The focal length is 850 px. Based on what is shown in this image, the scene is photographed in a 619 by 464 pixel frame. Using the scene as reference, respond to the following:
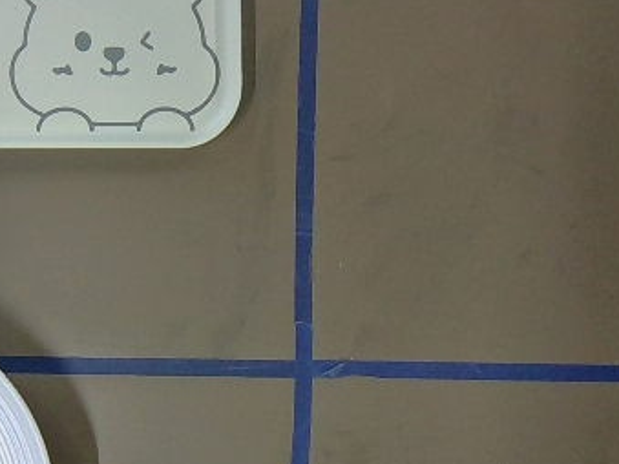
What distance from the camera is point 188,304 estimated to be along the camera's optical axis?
0.476m

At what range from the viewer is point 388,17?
48.4cm

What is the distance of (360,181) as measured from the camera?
0.482 m

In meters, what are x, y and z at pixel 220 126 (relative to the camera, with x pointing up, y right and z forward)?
(0.058, -0.050, 0.475)

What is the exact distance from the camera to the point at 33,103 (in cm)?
47.1

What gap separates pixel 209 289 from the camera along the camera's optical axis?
477 millimetres

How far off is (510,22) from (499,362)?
0.624 feet

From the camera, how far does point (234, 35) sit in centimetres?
47.7

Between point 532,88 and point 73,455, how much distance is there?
33.1cm

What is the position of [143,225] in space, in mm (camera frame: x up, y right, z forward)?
(4, -94, 475)

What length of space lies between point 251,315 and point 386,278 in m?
0.079

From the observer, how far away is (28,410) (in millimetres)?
441

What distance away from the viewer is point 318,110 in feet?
1.578

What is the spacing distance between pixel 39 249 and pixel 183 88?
121mm

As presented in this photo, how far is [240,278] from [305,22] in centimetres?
14.7

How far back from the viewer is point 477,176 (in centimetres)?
48.5

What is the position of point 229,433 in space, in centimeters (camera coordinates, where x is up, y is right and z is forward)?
(-11.5, -4.6, 47.6)
